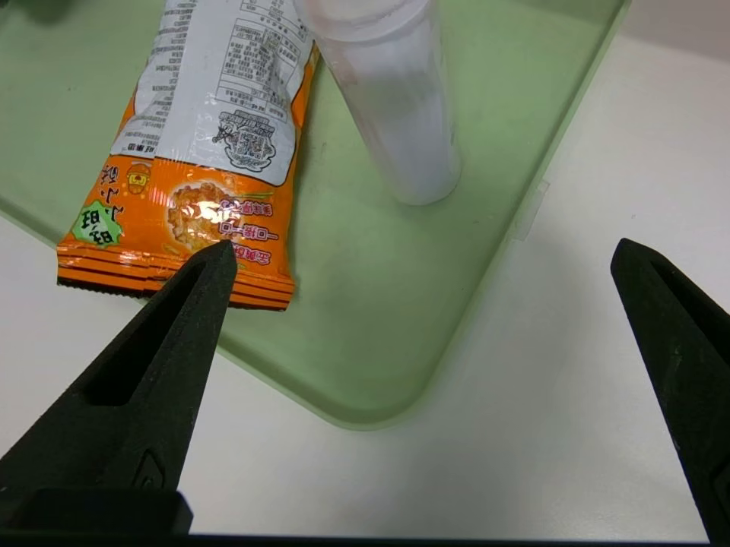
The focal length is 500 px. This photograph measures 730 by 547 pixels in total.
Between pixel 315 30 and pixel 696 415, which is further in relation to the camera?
pixel 315 30

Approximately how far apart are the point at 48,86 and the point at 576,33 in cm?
31.8

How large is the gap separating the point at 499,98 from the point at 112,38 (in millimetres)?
249

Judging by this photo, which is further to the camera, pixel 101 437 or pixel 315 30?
pixel 315 30

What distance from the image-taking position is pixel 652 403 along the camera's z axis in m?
0.190

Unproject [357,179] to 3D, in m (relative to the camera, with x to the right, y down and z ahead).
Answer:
(-0.004, -0.047, 0.247)

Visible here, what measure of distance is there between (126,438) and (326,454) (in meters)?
0.162

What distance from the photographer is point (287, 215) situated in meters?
0.233

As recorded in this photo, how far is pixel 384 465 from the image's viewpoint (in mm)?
209

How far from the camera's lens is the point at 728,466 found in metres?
0.072

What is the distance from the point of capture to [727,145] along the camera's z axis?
20.9 cm

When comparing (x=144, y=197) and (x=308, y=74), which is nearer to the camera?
(x=144, y=197)

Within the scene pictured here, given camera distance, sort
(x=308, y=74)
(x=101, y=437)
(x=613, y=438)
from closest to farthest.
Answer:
(x=101, y=437), (x=613, y=438), (x=308, y=74)

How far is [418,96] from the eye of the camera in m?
0.153

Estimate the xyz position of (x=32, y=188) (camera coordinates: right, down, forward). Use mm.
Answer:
(-200, -51, 301)

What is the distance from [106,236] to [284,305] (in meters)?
0.084

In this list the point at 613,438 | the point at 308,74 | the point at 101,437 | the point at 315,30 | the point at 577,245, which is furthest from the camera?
the point at 308,74

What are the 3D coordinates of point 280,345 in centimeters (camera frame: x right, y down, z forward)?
(-4.0, 3.4, 23.4)

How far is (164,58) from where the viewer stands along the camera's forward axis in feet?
0.752

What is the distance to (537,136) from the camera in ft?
0.751

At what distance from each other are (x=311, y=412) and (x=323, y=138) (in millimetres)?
138

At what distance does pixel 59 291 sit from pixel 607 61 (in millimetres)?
311

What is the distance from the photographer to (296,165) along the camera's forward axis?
0.257 metres
